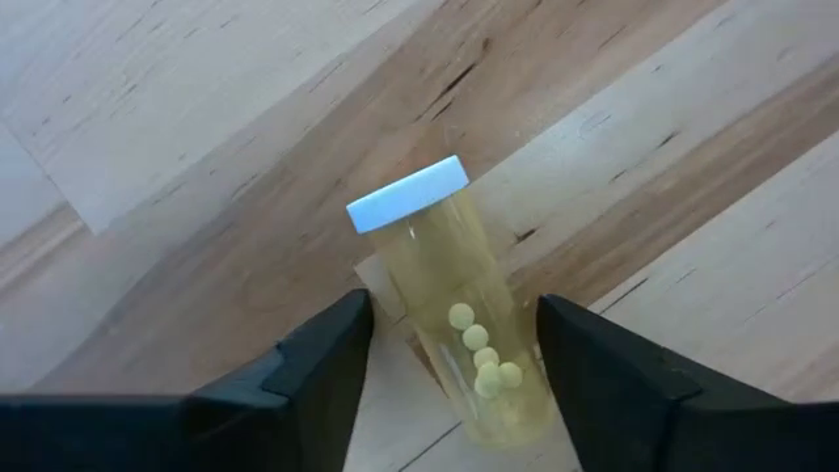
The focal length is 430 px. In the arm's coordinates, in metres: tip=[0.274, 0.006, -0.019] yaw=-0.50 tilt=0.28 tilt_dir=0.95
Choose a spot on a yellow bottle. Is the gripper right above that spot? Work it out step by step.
Yellow bottle: pixel (458, 333)
Spot straight below the gripper: (461, 313)
Offset right in the picture ≈ -0.003 m
Offset up in the picture ≈ -0.001 m
Picture right, in the arm's axes = (cos(yaw), sin(yaw)) = (cos(-0.50), sin(-0.50)) = (0.878, -0.479)
Picture up, in the arm's axes = (-sin(yaw), cos(yaw)) = (0.479, 0.878)
Move = offset right × picture right + offset up × picture up = -0.003 × (0.878, -0.479) + (-0.001) × (0.479, 0.878) = (-0.003, 0.001) m
New position = tip + move = (0.274, 0.006) + (-0.003, 0.001) = (0.271, 0.007) m
Length of the move = √((-0.003)² + 0.001²) = 0.003 m
Lined up (within 0.02 m)? 0.003 < 0.02, so yes
